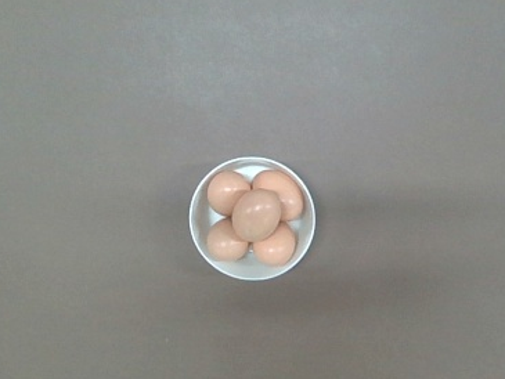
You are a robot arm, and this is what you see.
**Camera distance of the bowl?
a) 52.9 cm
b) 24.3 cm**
a)

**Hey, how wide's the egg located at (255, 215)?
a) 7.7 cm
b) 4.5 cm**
b)

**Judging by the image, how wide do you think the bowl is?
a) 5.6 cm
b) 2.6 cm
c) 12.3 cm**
c)

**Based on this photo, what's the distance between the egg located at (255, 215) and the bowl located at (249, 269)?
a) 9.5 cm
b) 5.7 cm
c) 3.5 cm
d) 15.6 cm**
b)

